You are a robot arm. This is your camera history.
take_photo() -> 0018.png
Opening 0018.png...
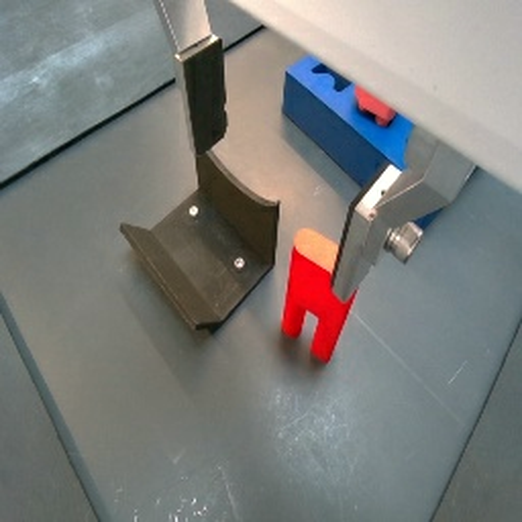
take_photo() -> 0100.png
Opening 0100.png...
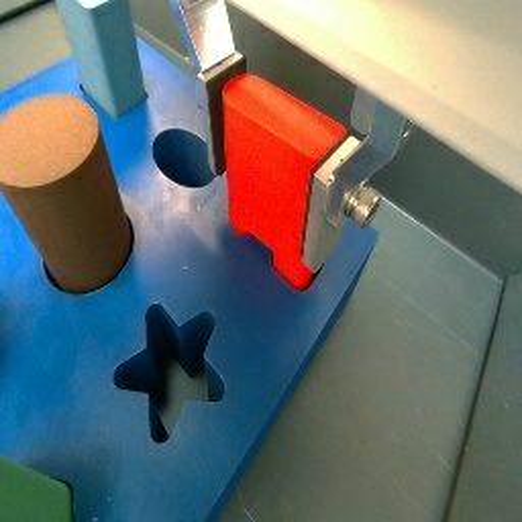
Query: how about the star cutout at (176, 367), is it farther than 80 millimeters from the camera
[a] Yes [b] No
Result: [a]
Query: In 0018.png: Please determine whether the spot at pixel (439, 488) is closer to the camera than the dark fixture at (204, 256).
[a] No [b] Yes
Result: [b]
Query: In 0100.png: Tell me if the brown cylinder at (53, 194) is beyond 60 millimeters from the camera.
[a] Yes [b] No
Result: [a]
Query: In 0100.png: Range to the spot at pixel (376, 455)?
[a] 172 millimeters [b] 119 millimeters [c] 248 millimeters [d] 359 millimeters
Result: [a]
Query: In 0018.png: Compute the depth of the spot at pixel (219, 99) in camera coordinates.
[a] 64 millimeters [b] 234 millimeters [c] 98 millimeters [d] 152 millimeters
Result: [d]
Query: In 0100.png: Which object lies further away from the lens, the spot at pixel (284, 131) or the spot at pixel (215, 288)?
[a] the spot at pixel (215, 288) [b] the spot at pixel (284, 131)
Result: [a]
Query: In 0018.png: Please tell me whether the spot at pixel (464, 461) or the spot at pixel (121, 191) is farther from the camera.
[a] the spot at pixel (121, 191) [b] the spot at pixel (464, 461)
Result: [a]
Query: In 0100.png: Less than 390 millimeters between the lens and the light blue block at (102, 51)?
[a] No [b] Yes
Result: [b]
